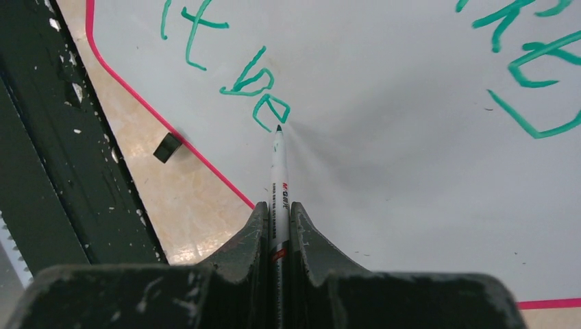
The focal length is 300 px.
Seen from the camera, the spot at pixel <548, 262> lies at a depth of 161 mm.
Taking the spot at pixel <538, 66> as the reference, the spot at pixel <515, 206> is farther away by 38 mm.
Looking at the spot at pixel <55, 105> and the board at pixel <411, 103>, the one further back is the spot at pixel <55, 105>.
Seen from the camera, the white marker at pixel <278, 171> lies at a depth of 150 mm.
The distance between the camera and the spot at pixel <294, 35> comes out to 151 mm.
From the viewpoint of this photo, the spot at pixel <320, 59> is 153 mm away.
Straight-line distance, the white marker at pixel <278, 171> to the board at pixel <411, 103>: 73 mm.
